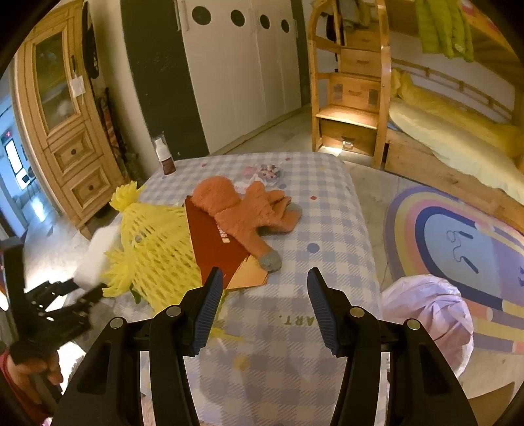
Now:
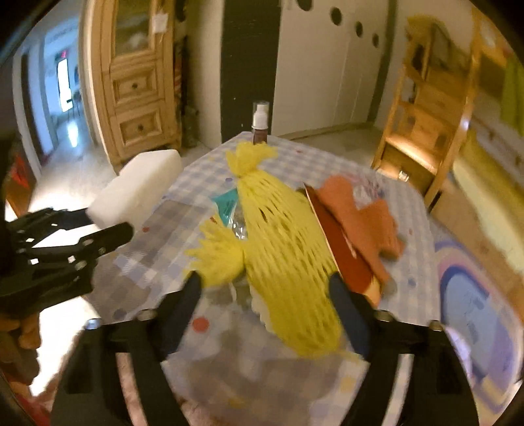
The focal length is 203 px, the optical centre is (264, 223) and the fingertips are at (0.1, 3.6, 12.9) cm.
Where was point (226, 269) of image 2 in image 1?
[120, 281]
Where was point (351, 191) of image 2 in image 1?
[229, 185]
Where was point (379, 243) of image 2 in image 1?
[252, 224]
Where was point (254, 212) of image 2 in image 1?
[125, 237]
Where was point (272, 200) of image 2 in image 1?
[134, 223]
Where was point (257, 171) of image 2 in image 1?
[128, 206]
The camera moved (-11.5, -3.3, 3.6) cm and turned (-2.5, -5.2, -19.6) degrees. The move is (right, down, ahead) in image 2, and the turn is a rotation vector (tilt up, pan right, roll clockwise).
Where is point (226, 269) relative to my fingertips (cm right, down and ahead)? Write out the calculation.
Match in image 1: (120, 281)
Lens distortion: too large to triangulate
Depth ≈ 14.5 cm
Right of the camera = (x - centre x) · depth / focal length = (226 - 264) · 14.5 / 203 = -2.7 cm
Down from the camera = (y - centre y) · depth / focal length = (269 - 223) · 14.5 / 203 = 3.3 cm
Offset = (right, down, depth) - fingertips = (-2.7, 3.3, 14.5) - (0.1, 3.6, 12.9) = (-2.8, -0.3, 1.6) cm
If I closed now, would that point be between the fingertips? no
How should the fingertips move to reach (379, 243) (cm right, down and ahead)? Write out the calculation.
Match in image 1: (252, 224)
Lens distortion: too large to triangulate
Depth ≈ 19.4 cm
Right of the camera ≈ 12.5 cm
Down from the camera ≈ 2.3 cm
Offset = (right, down, depth) - fingertips = (12.5, 2.3, 19.4) - (0.1, 3.6, 12.9) = (12.4, -1.3, 6.5) cm
If I closed now, would that point be between the fingertips? no
